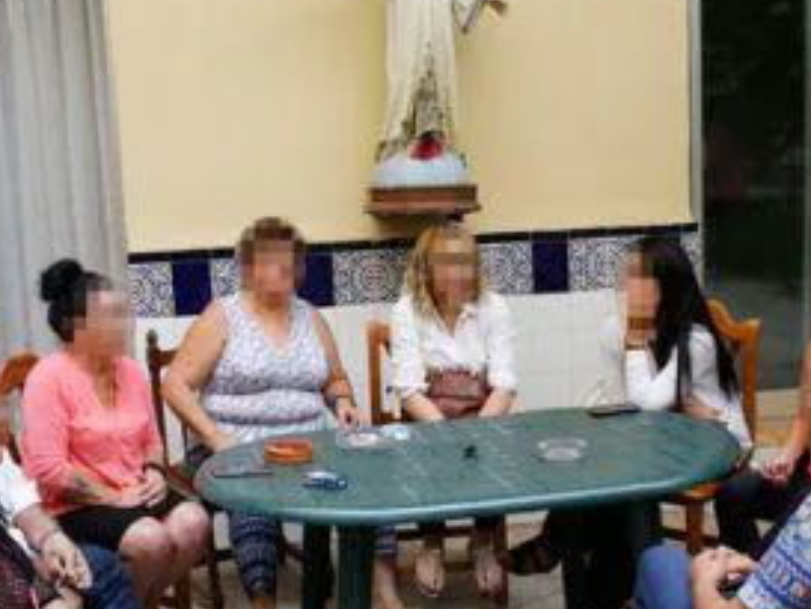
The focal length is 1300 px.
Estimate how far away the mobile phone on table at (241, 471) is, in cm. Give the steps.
Edges: (209, 472), (274, 470)
Actual size ~ 13.8 cm
Size in the image = sqrt((274 - 209)**2 + (472 - 470)**2) = 65 px
Depth = focal length * actual size / size in the image = 1300 * 13.8 / 65 = 276.0 cm
